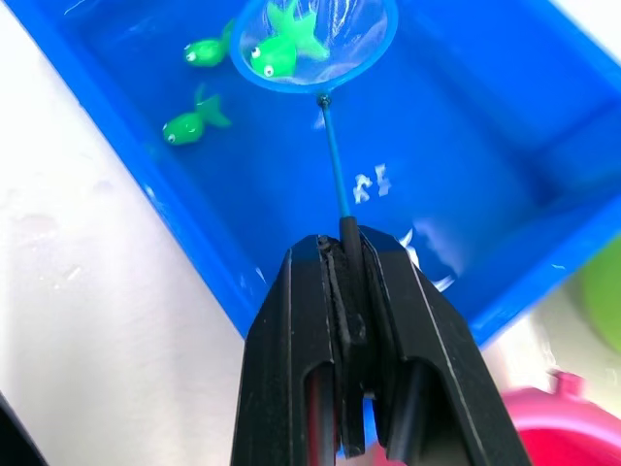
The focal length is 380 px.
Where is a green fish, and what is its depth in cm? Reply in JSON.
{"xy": [275, 55], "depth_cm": 17.1}
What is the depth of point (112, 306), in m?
0.21
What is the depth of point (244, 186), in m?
0.21
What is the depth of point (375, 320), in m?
0.07
